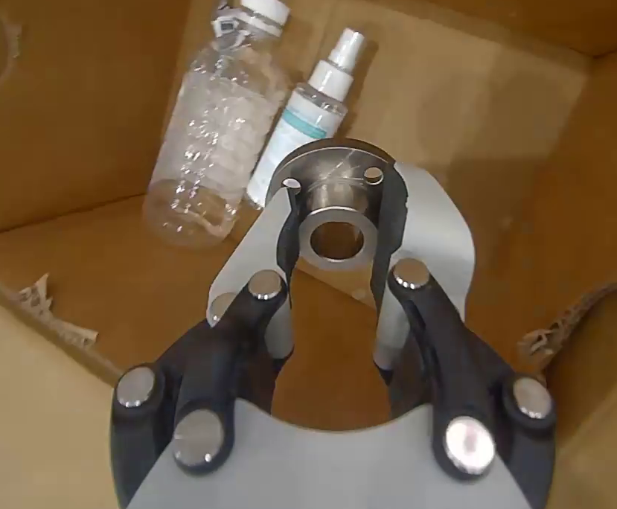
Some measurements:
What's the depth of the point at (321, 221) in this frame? Approx. 0.123 metres
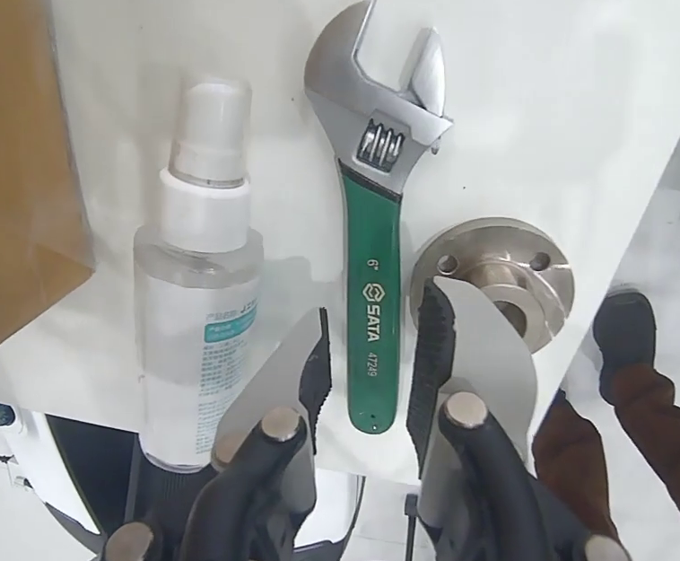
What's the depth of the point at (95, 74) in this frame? Approx. 0.143 metres
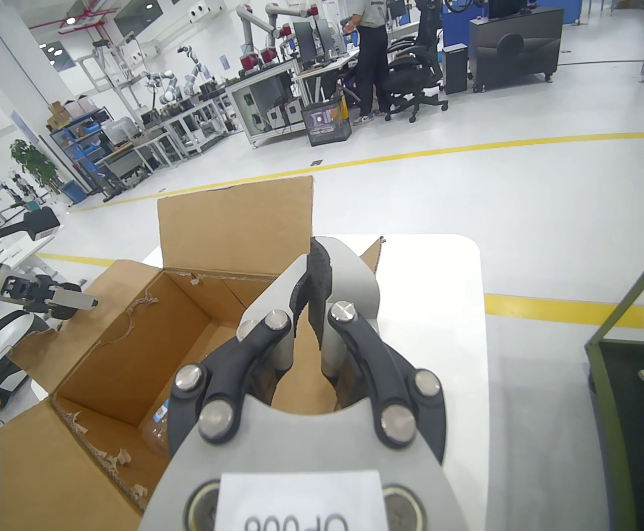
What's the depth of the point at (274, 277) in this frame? Approx. 0.294 metres
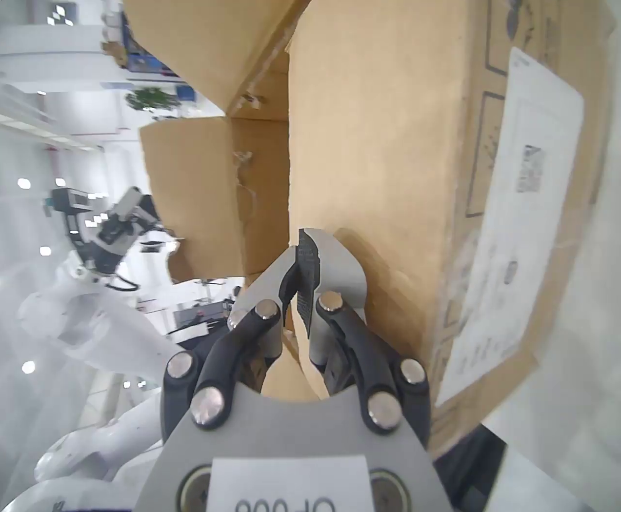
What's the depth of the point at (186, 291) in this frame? Approx. 5.475 metres
